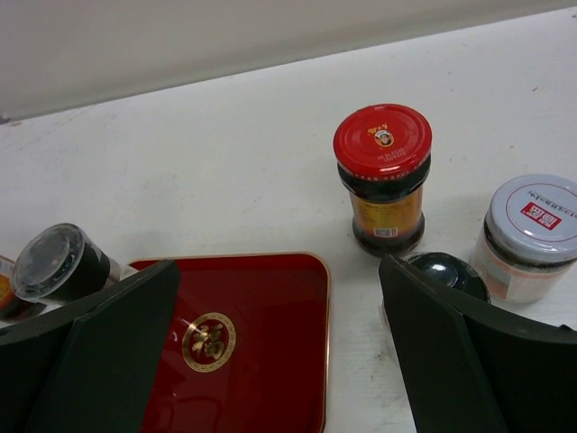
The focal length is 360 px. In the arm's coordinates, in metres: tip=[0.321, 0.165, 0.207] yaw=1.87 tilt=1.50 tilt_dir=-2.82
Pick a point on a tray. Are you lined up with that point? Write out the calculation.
Tray: at (243, 365)
Going straight down, the gripper lands at: (348, 367)
Error right in the image ≈ -0.093 m
Error up in the image ≈ 0.007 m
Image right, in the arm's axes = (cos(yaw), sin(yaw)) = (cos(1.87), sin(1.87)) = (-0.295, 0.956)
Image up, in the arm's axes = (-sin(yaw), cos(yaw)) = (-0.956, -0.295)
Move = error right * image right + error up * image up = -0.093 * (-0.295, 0.956) + 0.007 * (-0.956, -0.295) = (0.021, -0.091) m
New position = tip + move = (0.321, 0.165) + (0.021, -0.091) = (0.342, 0.074) m
Length of the move = sqrt(0.021^2 + (-0.091)^2) = 0.093 m
Lined up (within 0.02 m)? 0.093 >= 0.02, so no
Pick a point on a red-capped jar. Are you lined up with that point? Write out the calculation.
Red-capped jar: at (381, 143)
Going straight down, the gripper lands at: (348, 367)
Error right in the image ≈ 0.054 m
Error up in the image ≈ 0.109 m
Image right, in the arm's axes = (cos(yaw), sin(yaw)) = (cos(1.87), sin(1.87)) = (-0.295, 0.956)
Image up, in the arm's axes = (-sin(yaw), cos(yaw)) = (-0.956, -0.295)
Move = error right * image right + error up * image up = 0.054 * (-0.295, 0.956) + 0.109 * (-0.956, -0.295) = (-0.120, 0.019) m
New position = tip + move = (0.321, 0.165) + (-0.120, 0.019) = (0.201, 0.184) m
Length of the move = sqrt((-0.120)^2 + 0.019^2) = 0.121 m
Lined up (within 0.02 m)? 0.121 >= 0.02, so no
